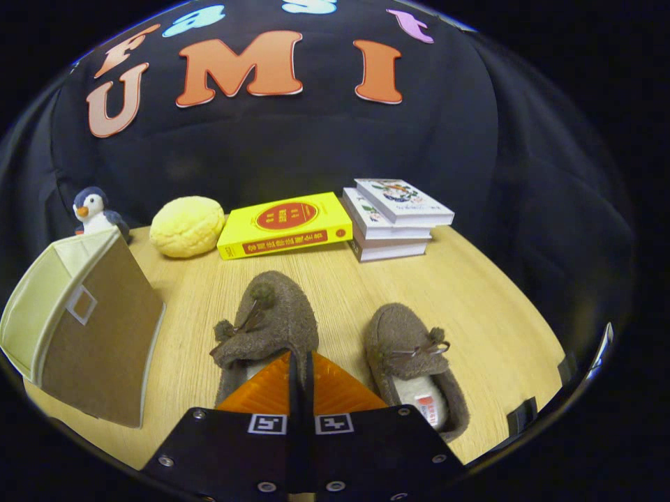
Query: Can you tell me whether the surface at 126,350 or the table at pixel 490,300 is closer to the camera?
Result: The surface at 126,350 is nearer the lens.
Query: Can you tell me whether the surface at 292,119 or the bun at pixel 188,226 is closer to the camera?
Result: The bun at pixel 188,226 is nearer the lens.
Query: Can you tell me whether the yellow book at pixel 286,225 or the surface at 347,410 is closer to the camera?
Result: The surface at 347,410 is nearer the lens.
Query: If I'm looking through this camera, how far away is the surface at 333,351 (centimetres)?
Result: It's roughly 26.8 centimetres from the lens.
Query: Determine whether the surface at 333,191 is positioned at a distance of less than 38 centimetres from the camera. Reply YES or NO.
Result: NO
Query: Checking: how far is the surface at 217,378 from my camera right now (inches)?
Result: Somewhere near 8.3 inches.
